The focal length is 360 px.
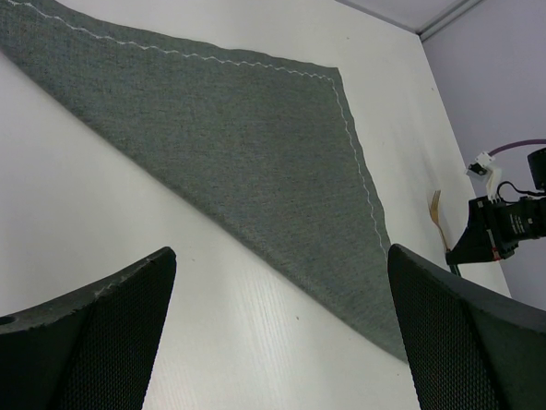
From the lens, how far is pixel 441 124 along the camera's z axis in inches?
29.93

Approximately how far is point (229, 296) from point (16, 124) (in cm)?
23.3

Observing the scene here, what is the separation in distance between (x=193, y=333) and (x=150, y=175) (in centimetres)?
15.1

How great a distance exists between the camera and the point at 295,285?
16.04 inches

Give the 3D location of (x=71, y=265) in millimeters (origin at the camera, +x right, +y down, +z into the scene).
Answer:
(-158, 47, 285)

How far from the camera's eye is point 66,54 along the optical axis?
1.085 feet

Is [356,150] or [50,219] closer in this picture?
[50,219]

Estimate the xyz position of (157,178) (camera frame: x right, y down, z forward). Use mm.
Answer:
(-110, -25, 348)

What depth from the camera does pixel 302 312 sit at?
15.87 inches

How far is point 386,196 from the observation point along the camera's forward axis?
56.2 cm

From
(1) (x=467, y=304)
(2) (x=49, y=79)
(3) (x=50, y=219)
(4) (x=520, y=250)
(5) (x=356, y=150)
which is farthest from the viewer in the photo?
(4) (x=520, y=250)

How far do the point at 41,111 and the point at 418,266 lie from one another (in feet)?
1.057

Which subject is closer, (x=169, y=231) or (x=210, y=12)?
(x=169, y=231)

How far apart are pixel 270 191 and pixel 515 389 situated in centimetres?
36.4

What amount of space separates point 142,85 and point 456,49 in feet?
2.470

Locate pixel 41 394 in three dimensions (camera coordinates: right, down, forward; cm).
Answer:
(-4.5, 3.7, 7.0)

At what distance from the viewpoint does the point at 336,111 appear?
0.546 m

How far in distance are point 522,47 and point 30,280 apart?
0.903 m

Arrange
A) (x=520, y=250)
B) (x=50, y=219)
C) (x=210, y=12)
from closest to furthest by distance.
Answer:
(x=50, y=219) → (x=210, y=12) → (x=520, y=250)

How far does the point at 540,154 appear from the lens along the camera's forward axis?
1.629 feet

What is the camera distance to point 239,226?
0.385 metres

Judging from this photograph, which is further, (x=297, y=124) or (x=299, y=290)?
(x=297, y=124)

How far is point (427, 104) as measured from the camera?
0.745m
